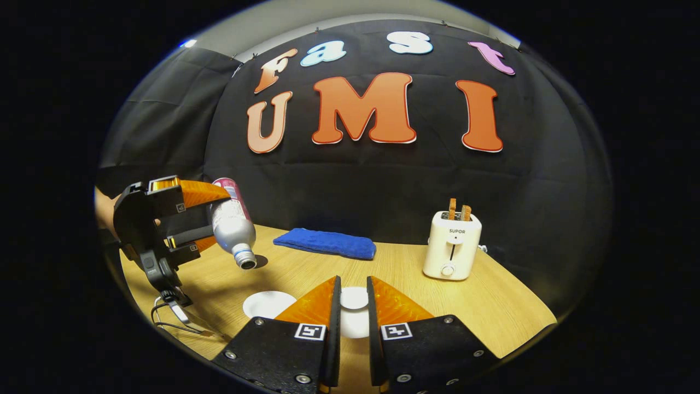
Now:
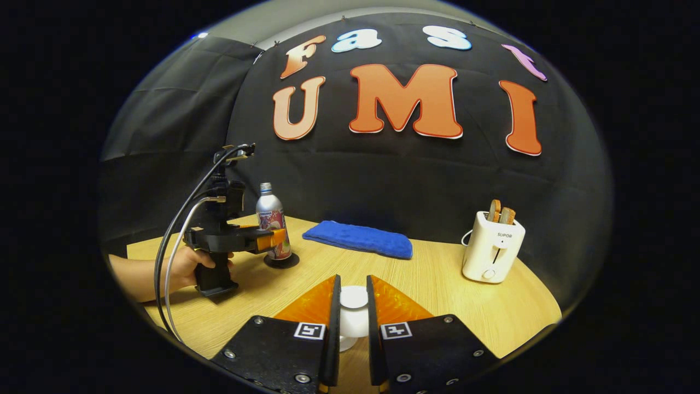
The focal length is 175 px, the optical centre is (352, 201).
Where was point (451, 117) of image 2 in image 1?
[405, 122]
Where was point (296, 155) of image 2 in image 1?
[267, 167]
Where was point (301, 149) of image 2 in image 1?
[271, 162]
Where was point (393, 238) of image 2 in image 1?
[357, 241]
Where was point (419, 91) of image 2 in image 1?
[375, 100]
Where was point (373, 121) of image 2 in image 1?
[333, 132]
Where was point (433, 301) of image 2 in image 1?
hidden
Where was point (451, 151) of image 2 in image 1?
[407, 155]
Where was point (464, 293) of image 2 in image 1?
[424, 291]
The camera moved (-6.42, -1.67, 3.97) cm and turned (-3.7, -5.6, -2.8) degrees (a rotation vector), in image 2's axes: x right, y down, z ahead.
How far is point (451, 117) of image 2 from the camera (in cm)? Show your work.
Match in image 1: (405, 122)
Lens distortion: too large to triangulate
Depth by eye ≈ 39.0 cm
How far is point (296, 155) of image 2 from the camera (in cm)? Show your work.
Match in image 1: (267, 167)
Lens distortion: too large to triangulate
Depth by eye ≈ 67.0 cm
